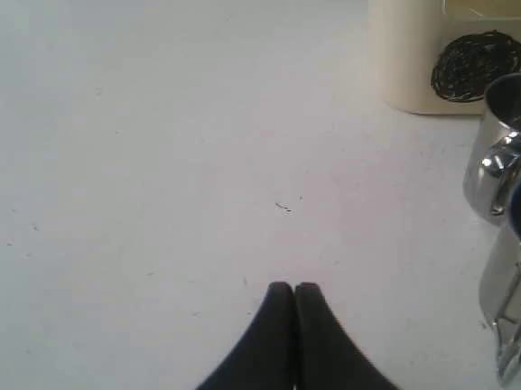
[request] How much should the hand move up or down, in its own frame, to line up with the mugs at (519, 149)?
[reply] Up by 0.7 centimetres
[request] so is the mugs at (519, 149) left of the tool tip or what
True or false?
[reply] False
[request] What's the approach distance from the fingertips to the mugs at (519, 149)?
[reply] 15.1 centimetres
